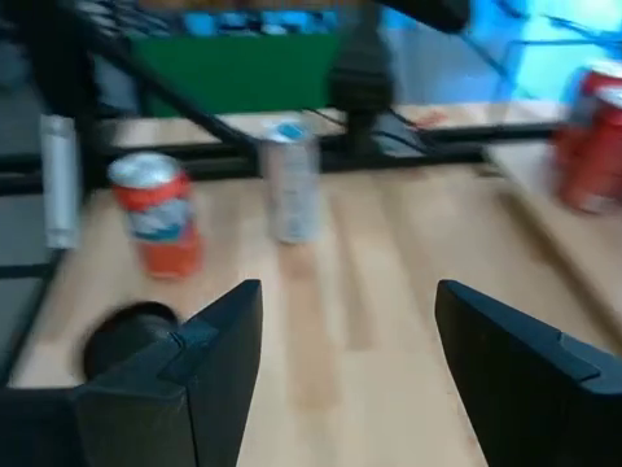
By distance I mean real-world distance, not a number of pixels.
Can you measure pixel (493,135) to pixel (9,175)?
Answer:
69.2 centimetres
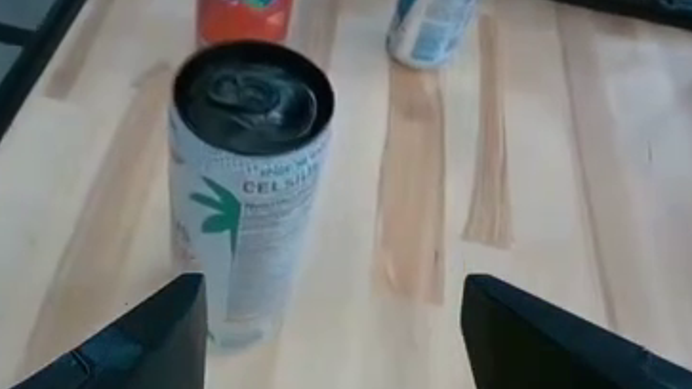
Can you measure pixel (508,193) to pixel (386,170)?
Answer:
8.2 centimetres
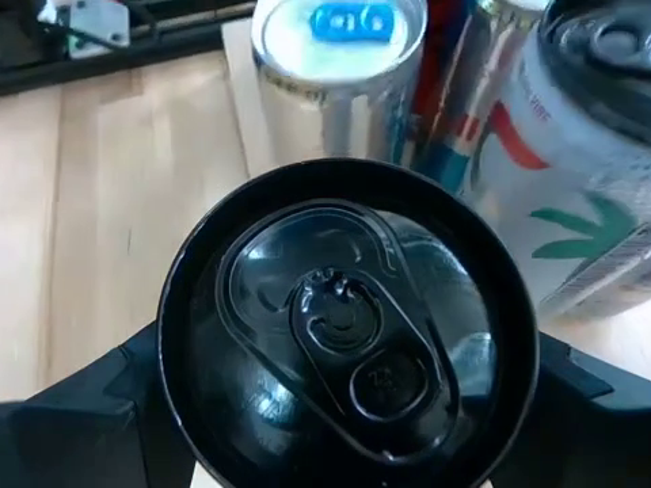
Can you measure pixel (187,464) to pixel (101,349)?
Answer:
21.7 centimetres
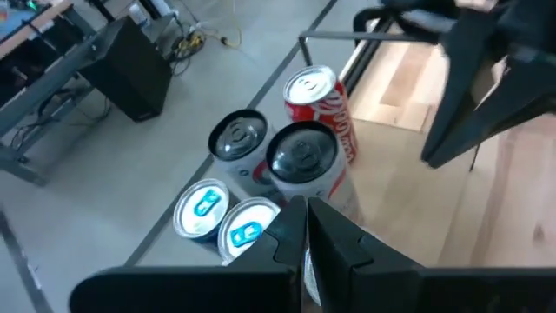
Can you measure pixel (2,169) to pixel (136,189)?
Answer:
121.3 centimetres
